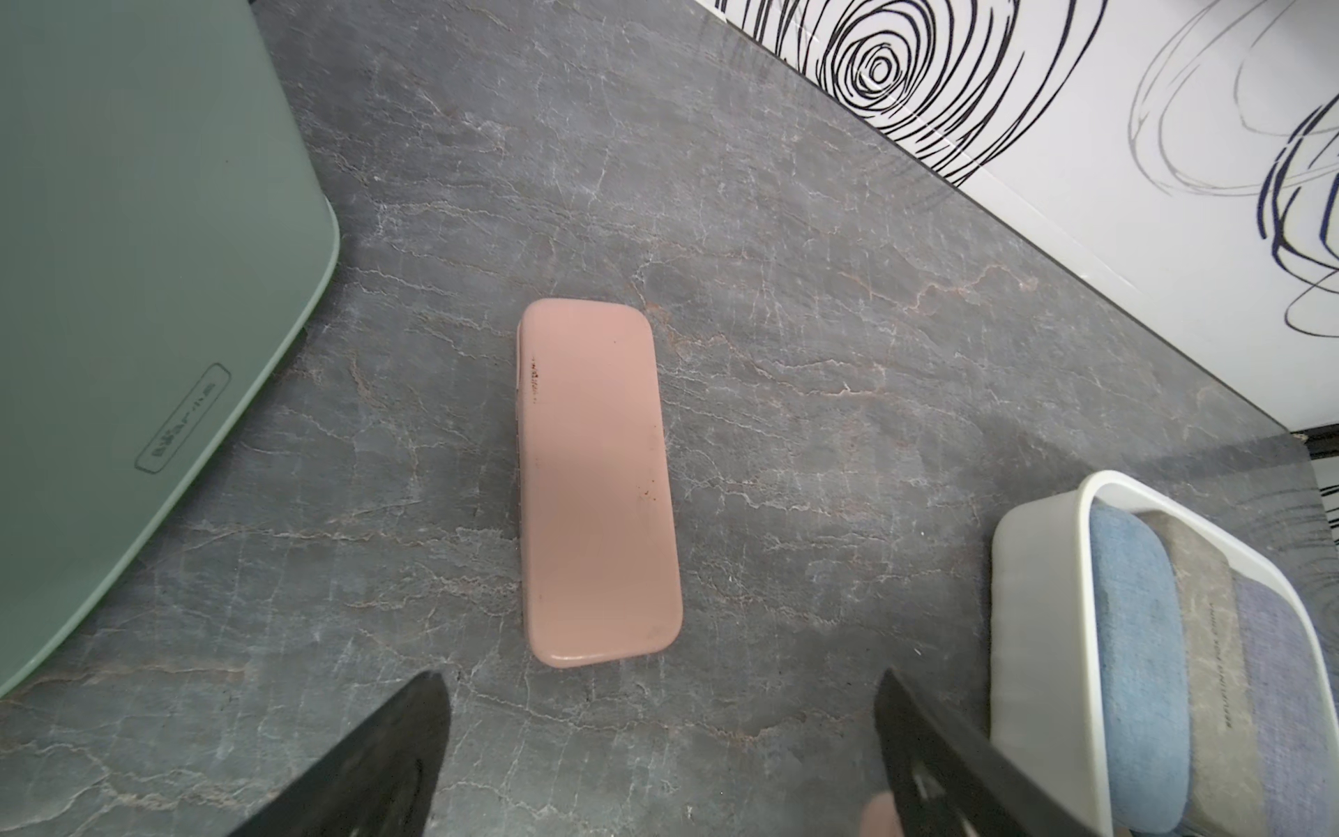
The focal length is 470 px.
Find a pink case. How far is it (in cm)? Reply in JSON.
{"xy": [602, 594], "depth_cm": 20.5}
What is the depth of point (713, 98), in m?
0.371
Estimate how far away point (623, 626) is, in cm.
20.4
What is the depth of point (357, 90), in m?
0.264
